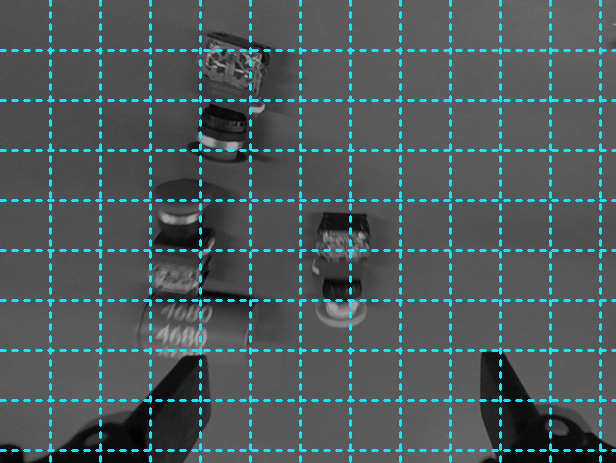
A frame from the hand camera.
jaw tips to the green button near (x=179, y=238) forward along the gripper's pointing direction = 15.5 centimetres
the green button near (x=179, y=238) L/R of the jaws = Left
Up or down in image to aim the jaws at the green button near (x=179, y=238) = Up
